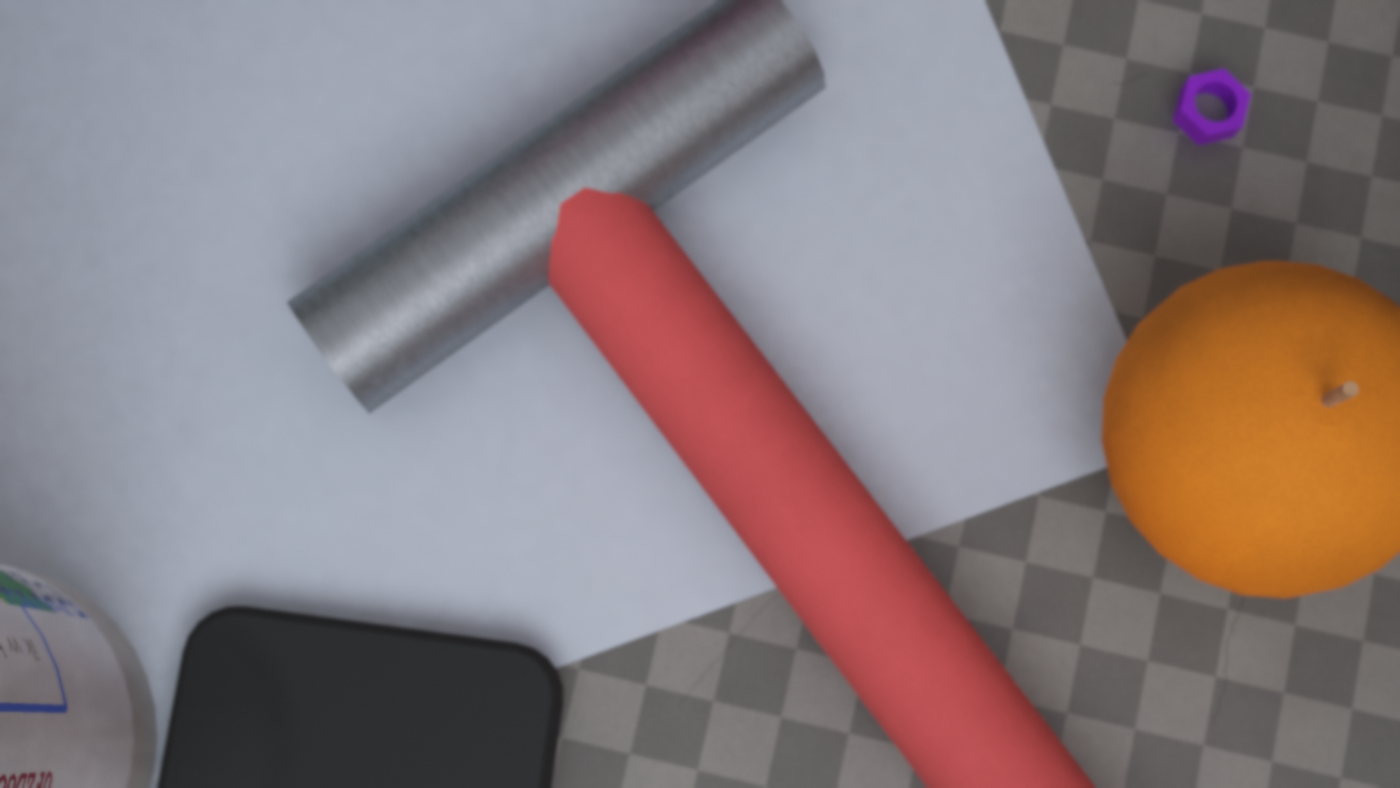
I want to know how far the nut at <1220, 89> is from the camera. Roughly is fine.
36 cm
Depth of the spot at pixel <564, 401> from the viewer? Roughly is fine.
35 cm
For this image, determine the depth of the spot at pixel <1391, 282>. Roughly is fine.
35 cm
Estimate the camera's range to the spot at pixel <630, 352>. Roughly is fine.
33 cm
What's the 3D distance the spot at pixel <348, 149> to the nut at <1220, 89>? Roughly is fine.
18 cm
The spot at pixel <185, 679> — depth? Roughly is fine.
33 cm
